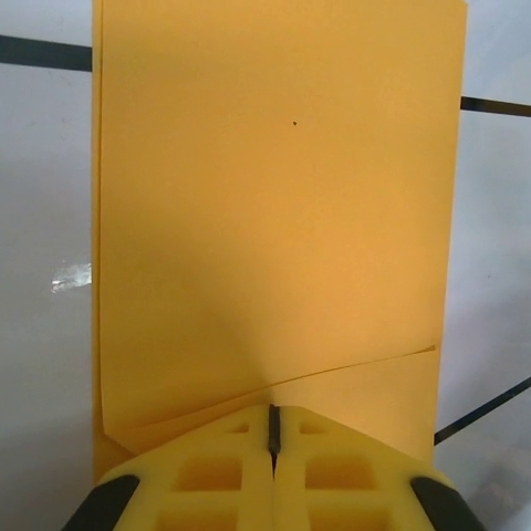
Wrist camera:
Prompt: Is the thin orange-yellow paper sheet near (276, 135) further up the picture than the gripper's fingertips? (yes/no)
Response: yes

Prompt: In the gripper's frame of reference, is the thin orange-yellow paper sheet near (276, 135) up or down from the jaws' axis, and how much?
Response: 0.056 meters up

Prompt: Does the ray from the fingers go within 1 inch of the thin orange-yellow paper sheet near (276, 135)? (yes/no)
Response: no

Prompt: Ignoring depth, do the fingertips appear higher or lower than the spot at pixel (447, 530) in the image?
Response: higher

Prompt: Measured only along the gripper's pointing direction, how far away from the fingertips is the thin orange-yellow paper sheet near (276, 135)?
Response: 0.027 meters

